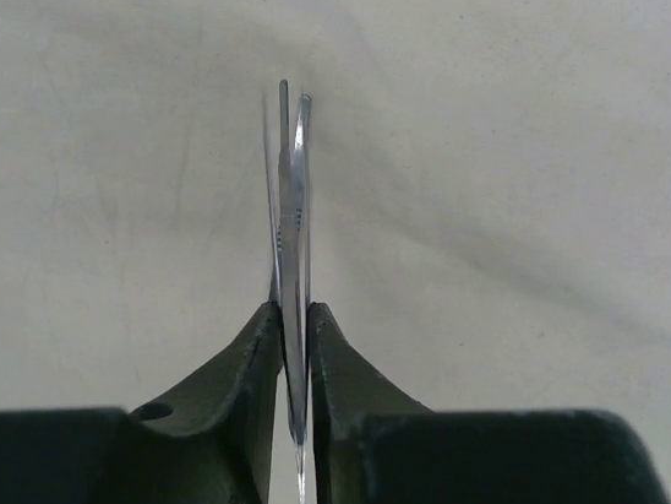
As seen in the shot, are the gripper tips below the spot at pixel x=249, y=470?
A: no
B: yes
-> A
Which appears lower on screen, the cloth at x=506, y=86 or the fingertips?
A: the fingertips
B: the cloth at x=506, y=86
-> A
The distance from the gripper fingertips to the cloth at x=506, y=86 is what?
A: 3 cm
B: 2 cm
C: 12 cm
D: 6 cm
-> C
